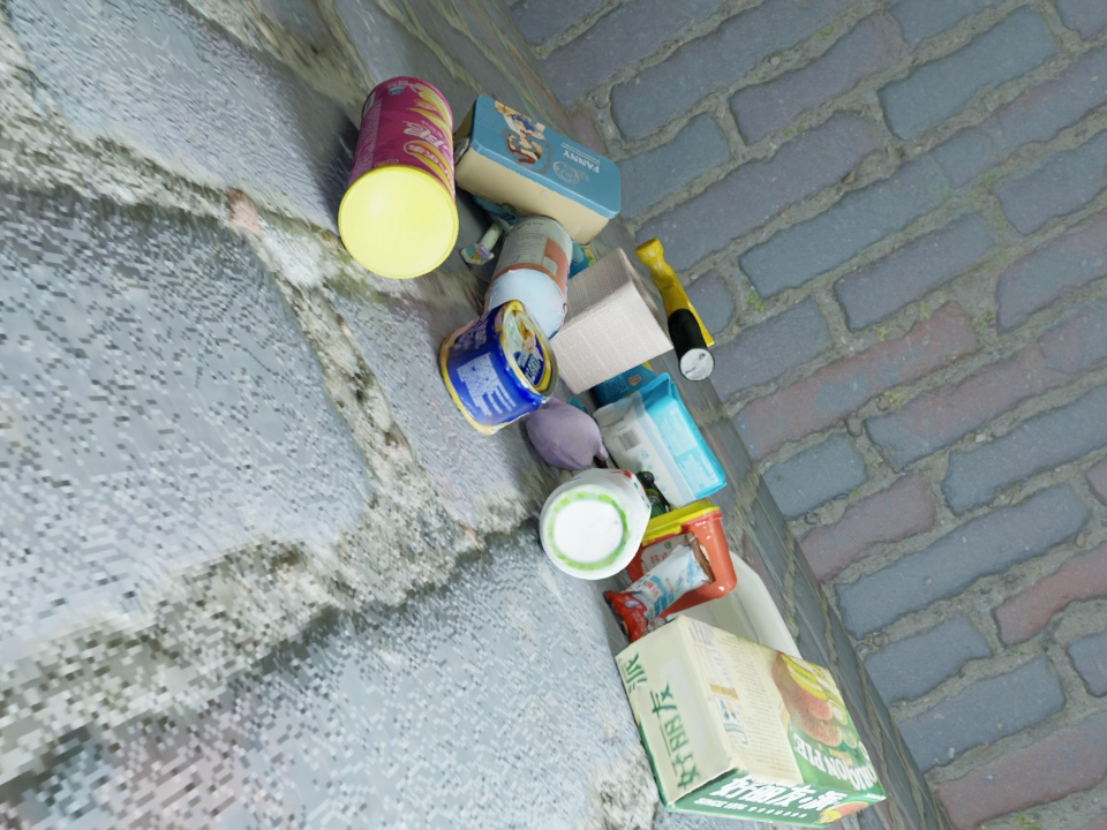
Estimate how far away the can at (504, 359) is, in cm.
74.7
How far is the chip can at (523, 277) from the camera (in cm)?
95.6
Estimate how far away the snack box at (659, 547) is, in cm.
88.2
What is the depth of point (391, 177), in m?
0.684
